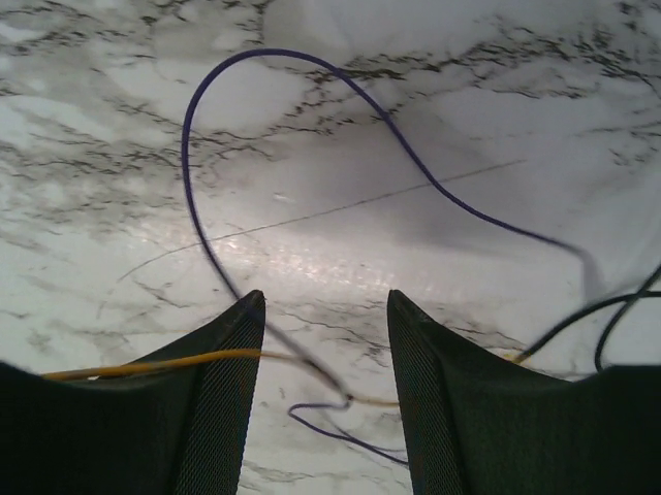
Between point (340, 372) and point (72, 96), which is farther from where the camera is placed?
point (340, 372)

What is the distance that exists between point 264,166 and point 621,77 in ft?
0.42

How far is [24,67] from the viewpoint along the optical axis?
15.6 cm

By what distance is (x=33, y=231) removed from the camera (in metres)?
0.19

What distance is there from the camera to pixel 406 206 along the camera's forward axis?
6.32 inches

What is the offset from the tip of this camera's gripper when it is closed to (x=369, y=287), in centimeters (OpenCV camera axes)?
(2.2, -0.1, 3.1)

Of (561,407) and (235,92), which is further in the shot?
(235,92)

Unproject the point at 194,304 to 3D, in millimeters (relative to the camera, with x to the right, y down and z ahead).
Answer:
(-67, 27, 197)

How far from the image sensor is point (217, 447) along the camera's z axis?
8.5cm

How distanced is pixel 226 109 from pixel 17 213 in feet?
0.39

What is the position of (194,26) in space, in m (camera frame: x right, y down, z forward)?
(-0.048, -0.079, 0.141)

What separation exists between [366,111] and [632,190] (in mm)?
101

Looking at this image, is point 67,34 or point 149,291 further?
point 149,291

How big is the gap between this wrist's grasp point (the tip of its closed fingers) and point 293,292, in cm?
3.9

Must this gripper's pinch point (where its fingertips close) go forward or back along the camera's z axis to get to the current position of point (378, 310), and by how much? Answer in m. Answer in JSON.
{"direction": "forward", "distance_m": 0.036}

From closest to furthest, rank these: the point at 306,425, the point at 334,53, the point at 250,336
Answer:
1. the point at 250,336
2. the point at 334,53
3. the point at 306,425

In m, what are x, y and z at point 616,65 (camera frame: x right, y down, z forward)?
(0.092, -0.060, 0.130)

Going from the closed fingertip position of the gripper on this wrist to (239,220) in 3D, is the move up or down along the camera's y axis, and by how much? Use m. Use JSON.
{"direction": "up", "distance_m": 0.030}

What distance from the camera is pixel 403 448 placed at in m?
0.22

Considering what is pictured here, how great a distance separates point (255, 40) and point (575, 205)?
132mm

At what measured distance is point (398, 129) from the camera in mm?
148

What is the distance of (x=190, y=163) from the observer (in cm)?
16.5

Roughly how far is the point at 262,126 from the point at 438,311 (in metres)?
0.11

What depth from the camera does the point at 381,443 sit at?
0.733ft

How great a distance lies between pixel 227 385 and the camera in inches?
3.65

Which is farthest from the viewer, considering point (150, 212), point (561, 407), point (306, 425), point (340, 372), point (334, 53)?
point (306, 425)

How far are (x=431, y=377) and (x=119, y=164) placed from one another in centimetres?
15.3
